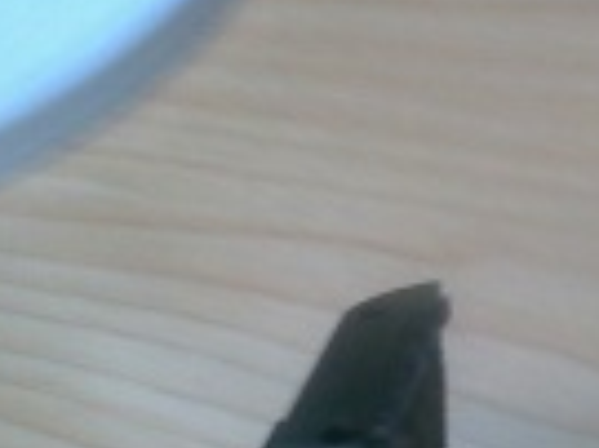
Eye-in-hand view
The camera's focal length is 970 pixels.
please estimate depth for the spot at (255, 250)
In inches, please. 7.7 in
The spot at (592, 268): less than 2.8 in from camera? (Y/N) N
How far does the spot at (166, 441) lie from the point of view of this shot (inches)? 6.7 in
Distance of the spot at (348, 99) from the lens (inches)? 8.6 in
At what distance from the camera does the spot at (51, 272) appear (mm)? 205 mm
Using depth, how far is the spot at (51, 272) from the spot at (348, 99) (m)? 0.071 m
